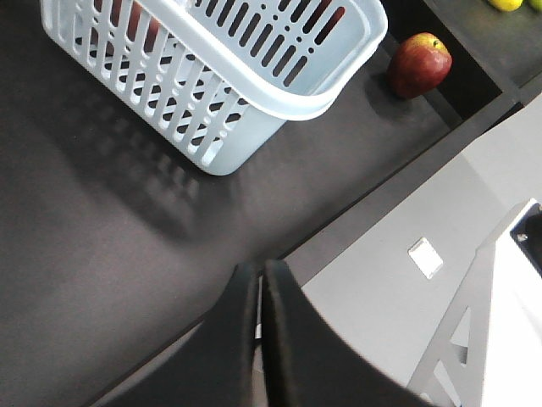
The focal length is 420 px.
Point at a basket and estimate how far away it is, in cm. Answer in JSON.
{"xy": [215, 72], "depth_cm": 26.7}
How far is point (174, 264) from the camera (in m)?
0.34
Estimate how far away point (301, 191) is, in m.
0.43
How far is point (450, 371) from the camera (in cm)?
37.7
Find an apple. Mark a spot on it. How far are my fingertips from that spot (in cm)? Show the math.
Where the fingertips would meet: pixel (262, 291), depth ≈ 12.0 cm
Apple: pixel (420, 64), depth ≈ 53.6 cm
Forward = object depth − fingertip depth = 53.6 − 12.0 = 41.6 cm
Right of the fingertips ≈ 20.2 cm
Down from the fingertips ≈ -18.7 cm
Total distance = √(forward² + right² + down²) = √(41.6² + 20.2² + (-18.7)²) = 49.9 cm
